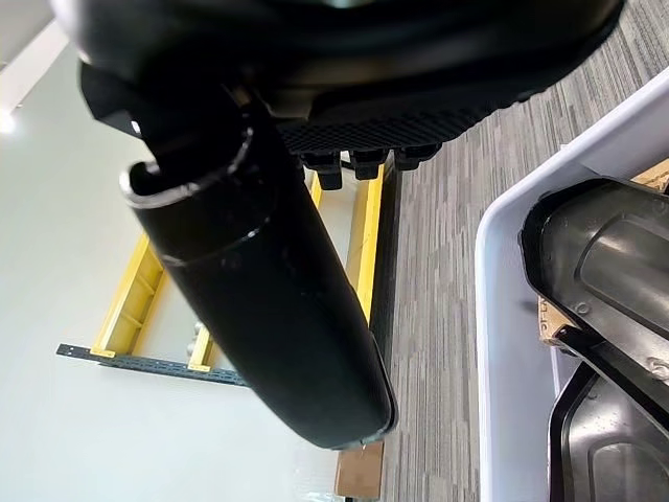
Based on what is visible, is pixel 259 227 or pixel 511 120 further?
pixel 511 120

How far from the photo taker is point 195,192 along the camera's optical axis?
0.052 metres

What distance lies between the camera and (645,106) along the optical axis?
0.235m

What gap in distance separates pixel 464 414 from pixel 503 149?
0.939 metres

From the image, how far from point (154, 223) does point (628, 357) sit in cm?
30.2

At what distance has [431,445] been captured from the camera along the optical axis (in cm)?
116.4

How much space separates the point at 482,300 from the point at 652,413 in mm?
196

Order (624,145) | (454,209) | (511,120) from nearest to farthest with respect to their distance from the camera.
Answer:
(624,145)
(511,120)
(454,209)

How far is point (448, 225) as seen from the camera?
141.0 centimetres

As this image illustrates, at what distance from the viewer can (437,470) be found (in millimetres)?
1099

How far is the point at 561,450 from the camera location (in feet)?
0.981

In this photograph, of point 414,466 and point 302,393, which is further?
point 414,466

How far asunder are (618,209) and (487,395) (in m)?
0.214

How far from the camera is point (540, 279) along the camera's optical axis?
316 millimetres

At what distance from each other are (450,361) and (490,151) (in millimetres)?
823

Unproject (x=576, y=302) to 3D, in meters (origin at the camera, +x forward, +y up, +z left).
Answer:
(0.270, -0.039, -0.209)

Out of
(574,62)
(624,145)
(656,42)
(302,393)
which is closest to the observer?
(574,62)

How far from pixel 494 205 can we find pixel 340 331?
38.3 centimetres

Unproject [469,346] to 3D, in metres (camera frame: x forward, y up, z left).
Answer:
(1.083, -0.306, -0.471)

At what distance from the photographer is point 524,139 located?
1.058 m

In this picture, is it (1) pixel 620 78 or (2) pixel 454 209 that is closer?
(1) pixel 620 78

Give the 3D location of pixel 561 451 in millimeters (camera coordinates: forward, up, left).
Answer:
(299, -186, -219)

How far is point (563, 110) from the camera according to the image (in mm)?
921
